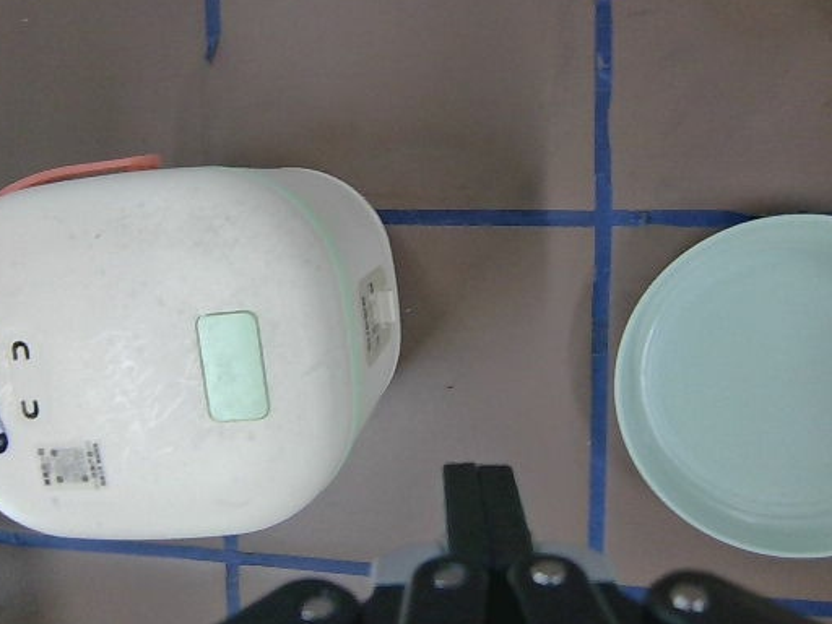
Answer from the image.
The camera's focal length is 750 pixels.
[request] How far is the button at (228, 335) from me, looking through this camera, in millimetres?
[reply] 305 millimetres
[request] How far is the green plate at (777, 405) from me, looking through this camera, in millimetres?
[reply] 446 millimetres
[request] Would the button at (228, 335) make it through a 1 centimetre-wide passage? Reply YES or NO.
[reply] NO
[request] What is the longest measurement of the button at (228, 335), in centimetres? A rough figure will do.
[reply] 5 centimetres
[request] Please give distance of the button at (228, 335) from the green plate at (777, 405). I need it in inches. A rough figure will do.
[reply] 13 inches
